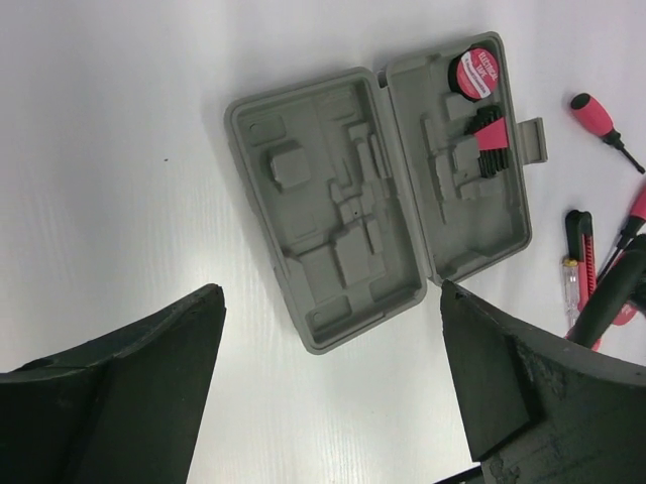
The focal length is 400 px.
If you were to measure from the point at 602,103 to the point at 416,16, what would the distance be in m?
0.251

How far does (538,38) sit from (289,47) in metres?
0.256

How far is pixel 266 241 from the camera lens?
293 millimetres

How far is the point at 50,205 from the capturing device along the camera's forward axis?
254mm

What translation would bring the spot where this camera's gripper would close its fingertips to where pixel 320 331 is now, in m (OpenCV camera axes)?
(-0.007, 0.054, 0.176)

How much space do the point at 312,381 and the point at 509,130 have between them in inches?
11.43

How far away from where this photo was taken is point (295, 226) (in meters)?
0.312

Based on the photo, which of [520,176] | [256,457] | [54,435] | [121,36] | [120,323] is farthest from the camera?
[520,176]

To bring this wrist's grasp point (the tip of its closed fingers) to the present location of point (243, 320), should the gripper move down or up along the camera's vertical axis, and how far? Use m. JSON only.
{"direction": "down", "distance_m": 0.043}

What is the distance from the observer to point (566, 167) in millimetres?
425

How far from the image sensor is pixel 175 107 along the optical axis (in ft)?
0.891

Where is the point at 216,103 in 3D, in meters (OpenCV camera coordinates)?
(-0.080, -0.100, 0.281)

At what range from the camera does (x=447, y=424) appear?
0.419 metres

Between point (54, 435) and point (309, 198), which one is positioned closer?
point (54, 435)

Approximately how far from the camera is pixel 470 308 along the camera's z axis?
0.115m

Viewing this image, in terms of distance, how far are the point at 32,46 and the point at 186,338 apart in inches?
9.34

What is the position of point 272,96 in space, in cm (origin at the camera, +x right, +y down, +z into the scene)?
(-4.0, -10.5, 28.2)

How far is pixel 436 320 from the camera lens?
0.390 meters

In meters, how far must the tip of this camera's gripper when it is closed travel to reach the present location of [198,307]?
0.049

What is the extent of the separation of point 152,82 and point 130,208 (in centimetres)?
8.7

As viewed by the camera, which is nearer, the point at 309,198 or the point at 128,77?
the point at 128,77

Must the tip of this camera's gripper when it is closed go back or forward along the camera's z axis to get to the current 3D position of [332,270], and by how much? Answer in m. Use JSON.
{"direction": "forward", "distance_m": 0.172}

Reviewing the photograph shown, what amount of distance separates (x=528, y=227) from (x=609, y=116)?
15.7cm

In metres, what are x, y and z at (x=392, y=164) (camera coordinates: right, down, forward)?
(0.052, -0.063, 0.320)

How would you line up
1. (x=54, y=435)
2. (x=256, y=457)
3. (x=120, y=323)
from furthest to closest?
(x=256, y=457), (x=120, y=323), (x=54, y=435)

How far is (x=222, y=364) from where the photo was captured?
315 millimetres

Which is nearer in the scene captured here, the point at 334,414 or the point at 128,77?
the point at 128,77
